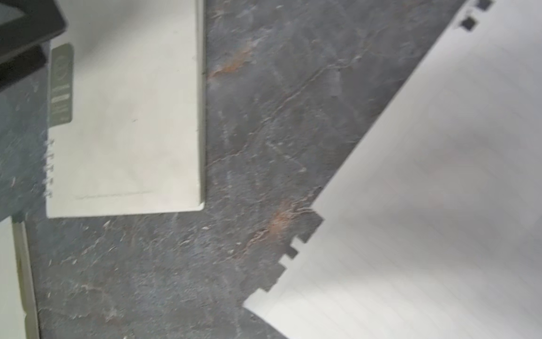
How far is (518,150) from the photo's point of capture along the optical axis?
0.122 m

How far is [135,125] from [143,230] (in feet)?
0.243

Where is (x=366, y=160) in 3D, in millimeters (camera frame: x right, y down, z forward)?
(51, -5, 161)

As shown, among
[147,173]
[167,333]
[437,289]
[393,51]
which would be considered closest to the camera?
[437,289]

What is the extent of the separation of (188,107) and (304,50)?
91 millimetres

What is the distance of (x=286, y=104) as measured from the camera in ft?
0.637

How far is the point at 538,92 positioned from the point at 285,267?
148mm

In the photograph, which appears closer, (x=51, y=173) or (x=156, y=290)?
(x=156, y=290)

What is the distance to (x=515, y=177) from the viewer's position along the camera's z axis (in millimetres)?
121

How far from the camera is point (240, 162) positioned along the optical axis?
0.207m

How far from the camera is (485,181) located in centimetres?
12.7

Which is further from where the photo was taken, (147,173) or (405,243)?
(147,173)

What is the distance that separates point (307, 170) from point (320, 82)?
0.157ft

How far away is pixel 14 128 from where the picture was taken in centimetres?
36.5

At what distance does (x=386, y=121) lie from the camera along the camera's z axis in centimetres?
15.8

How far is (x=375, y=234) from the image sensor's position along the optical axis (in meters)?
0.153

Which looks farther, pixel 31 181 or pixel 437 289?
pixel 31 181

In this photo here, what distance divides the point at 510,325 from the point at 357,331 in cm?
7.0

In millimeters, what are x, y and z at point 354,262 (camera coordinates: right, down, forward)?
(44, 45, 157)

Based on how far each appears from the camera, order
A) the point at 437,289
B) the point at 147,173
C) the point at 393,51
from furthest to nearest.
the point at 147,173, the point at 393,51, the point at 437,289

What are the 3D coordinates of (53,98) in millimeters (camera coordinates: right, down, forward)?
(-188, -57, 331)

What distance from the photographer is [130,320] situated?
24.3 cm

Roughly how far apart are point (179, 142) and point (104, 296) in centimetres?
12.7
